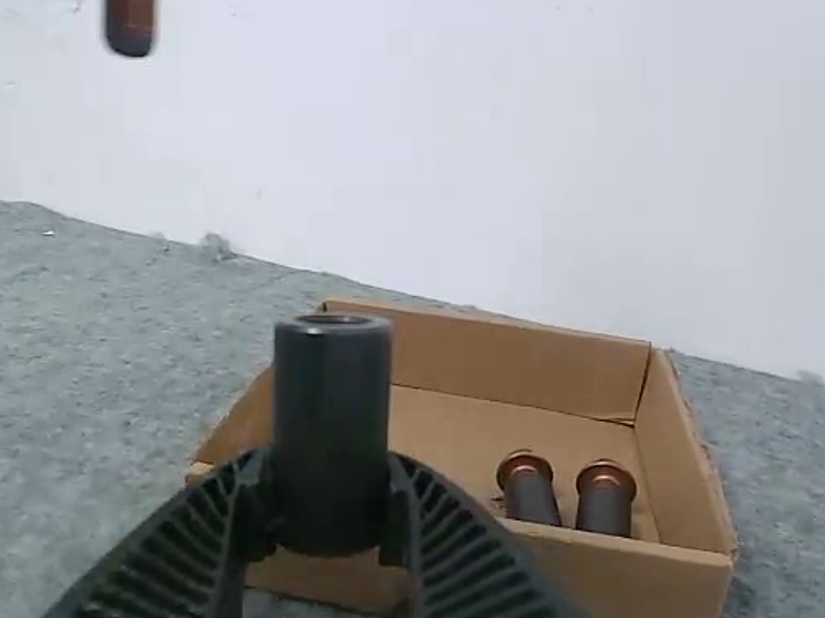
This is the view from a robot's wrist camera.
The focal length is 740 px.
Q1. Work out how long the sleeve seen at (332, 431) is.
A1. About 3.8 centimeters

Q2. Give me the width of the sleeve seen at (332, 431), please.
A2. About 1.8 centimeters

